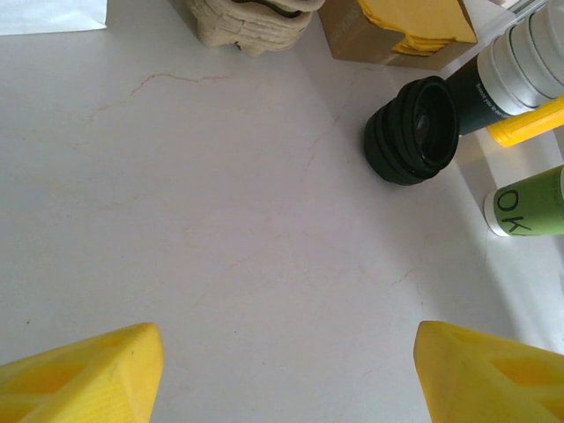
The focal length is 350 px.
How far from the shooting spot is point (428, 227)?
0.394m

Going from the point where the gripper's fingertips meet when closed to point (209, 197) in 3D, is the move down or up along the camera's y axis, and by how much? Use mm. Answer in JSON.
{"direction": "up", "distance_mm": 45}

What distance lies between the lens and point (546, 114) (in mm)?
457

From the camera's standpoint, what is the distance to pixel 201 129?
11.39 inches

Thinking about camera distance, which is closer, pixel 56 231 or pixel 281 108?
pixel 56 231

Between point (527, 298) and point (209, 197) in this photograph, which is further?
point (527, 298)

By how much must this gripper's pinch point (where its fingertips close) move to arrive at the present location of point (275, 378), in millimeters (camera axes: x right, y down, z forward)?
(-7, 93, 170)

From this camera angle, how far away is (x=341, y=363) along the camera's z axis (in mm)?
295

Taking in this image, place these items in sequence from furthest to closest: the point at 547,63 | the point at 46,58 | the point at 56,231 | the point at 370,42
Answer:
1. the point at 370,42
2. the point at 547,63
3. the point at 46,58
4. the point at 56,231

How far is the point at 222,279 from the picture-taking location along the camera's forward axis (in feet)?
0.868

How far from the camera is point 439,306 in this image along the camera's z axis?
0.369 metres

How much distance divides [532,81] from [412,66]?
16.6cm

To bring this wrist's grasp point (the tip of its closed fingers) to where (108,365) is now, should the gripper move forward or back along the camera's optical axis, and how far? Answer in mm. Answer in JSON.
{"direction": "back", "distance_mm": 25}

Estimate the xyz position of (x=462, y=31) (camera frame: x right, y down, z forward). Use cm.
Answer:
(23.0, -23.0, 44.0)

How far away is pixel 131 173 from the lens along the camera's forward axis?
253mm

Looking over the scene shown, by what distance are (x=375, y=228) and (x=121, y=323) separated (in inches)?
9.66

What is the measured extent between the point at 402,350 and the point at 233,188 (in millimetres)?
222

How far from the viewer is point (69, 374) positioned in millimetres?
72

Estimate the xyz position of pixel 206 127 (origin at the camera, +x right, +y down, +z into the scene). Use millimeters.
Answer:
(-64, -71, 292)

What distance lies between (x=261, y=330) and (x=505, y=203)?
0.354m

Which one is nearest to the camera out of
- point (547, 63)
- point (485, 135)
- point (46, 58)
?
point (46, 58)

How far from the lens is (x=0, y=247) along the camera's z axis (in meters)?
0.205

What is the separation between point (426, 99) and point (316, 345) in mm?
259

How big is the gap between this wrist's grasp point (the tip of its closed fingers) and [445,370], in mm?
39

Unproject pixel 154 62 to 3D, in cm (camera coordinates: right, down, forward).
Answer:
(-10.6, -12.3, 28.5)

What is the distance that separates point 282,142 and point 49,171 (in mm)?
187

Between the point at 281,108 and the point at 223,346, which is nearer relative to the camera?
the point at 223,346
